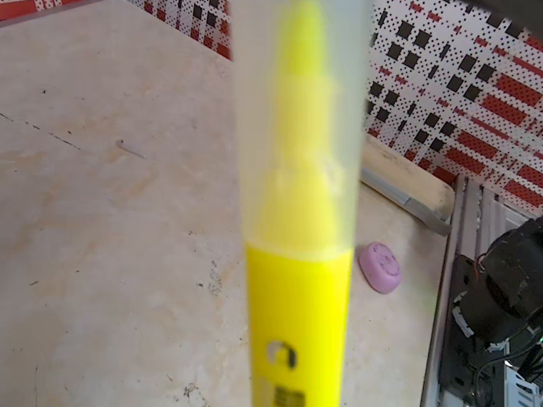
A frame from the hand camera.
| the spot at <403, 262> behind the spot at <145, 365> (depth) (millimetres) | 170 |
| depth order the spot at <50, 270> vs the spot at <455, 14> - farther | spot at <455, 14> |
| farther target (the spot at <94, 321>, the spot at <266, 342>) | spot at <94, 321> |
| the spot at <428, 193> distance to camera (millimetres) | 549 |
